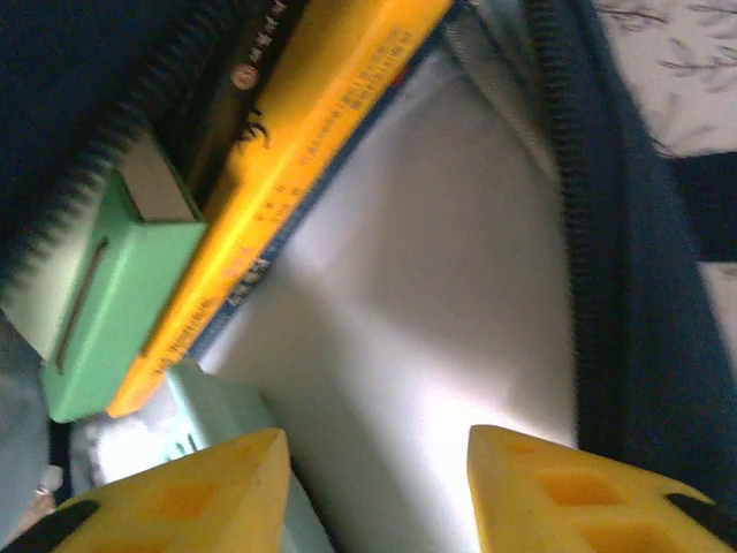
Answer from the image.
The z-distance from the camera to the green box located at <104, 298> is 11.1 cm.
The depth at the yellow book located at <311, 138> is 11.1 cm.
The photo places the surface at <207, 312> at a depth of 15.6 cm.
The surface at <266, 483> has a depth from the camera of 7.7 cm.
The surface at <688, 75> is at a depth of 9.9 cm.
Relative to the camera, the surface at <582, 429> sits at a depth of 9.2 cm.
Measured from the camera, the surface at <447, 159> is 11.9 cm away.
